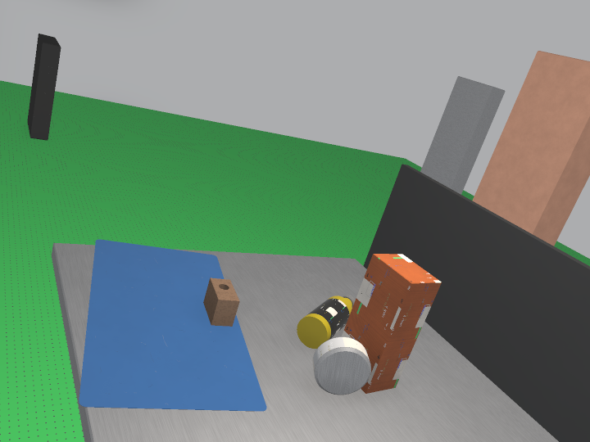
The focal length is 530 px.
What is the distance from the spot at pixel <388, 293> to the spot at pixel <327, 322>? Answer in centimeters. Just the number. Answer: 14.0
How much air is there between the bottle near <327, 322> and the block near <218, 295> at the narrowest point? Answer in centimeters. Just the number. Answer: 10.6
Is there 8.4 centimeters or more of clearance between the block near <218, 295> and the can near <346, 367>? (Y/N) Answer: Y
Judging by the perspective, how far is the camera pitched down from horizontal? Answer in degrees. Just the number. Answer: 19
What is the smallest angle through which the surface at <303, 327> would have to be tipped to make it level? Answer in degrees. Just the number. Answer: 90
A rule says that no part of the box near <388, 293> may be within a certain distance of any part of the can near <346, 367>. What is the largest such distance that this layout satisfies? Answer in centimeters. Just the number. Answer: 0.5
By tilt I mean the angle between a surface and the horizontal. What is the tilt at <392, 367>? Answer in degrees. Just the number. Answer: 90
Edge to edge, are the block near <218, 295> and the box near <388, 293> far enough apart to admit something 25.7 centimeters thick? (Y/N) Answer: N
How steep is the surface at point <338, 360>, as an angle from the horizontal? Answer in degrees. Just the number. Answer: 90
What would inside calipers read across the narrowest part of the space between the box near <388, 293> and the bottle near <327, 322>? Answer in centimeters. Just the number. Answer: 1.9
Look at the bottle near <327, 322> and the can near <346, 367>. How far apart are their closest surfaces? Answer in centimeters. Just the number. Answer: 6.6
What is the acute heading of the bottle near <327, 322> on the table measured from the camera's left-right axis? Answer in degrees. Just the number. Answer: 62
